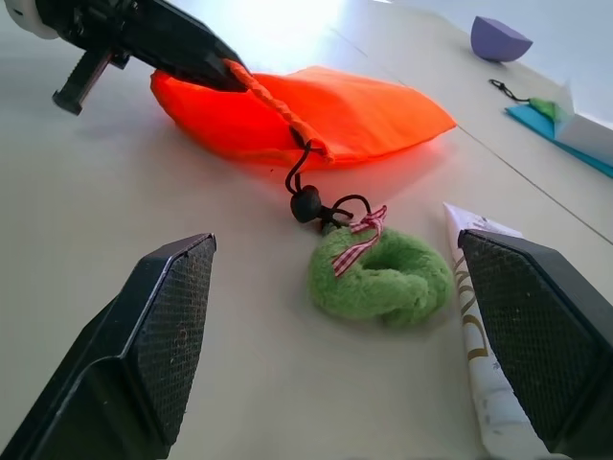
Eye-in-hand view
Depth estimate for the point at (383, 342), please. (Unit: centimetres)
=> I'd estimate 16 centimetres.
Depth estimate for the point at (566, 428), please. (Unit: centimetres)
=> I'd estimate 6 centimetres.
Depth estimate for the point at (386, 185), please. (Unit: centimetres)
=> I'd estimate 26 centimetres.
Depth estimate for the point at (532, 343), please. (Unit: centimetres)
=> I'd estimate 7 centimetres.
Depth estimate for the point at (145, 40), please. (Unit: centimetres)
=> I'd estimate 20 centimetres.
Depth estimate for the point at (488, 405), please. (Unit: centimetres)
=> I'd estimate 14 centimetres.
